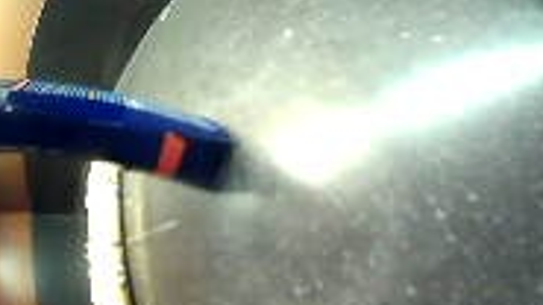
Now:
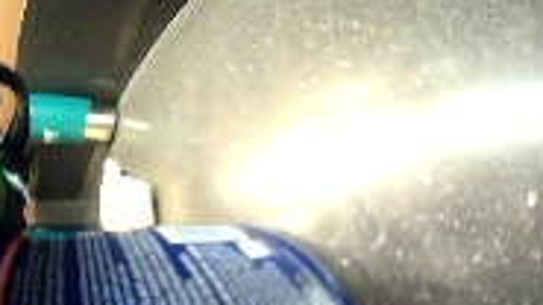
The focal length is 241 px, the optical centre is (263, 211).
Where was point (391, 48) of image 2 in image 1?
[219, 25]
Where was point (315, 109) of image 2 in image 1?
[187, 70]
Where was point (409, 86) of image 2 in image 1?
[221, 38]
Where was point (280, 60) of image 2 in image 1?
[179, 53]
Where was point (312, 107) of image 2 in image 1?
[186, 69]
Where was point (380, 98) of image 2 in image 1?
[210, 50]
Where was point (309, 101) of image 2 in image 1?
[186, 67]
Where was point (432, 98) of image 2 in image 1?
[229, 37]
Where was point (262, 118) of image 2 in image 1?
[168, 86]
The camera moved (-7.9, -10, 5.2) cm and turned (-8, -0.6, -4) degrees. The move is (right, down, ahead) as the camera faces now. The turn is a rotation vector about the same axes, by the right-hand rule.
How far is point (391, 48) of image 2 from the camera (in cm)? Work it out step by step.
Same point in image 1: (219, 25)
Lens distortion: too large to triangulate
Estimated depth ≈ 7.9 cm
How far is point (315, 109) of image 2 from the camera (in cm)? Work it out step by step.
Same point in image 1: (187, 70)
Lens distortion: too large to triangulate
Estimated depth ≈ 10.7 cm
